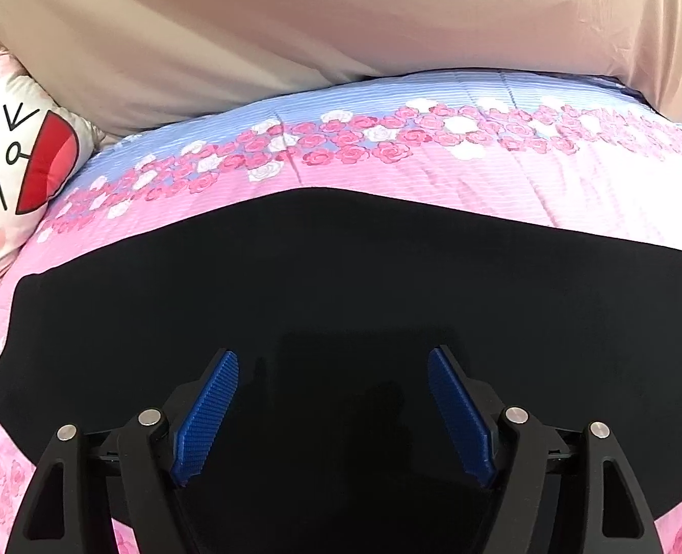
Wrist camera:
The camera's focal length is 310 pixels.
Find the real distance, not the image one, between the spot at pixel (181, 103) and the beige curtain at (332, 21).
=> 25.8 cm.
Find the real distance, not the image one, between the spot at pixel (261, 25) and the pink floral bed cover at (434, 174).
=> 26.6 cm.
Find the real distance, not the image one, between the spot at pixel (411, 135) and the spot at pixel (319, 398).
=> 25.7 cm.
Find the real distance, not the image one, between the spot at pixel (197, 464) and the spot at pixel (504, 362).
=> 12.6 cm.
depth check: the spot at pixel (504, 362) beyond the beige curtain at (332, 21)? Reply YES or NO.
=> NO.
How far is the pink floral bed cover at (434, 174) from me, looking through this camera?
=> 24.0 cm.
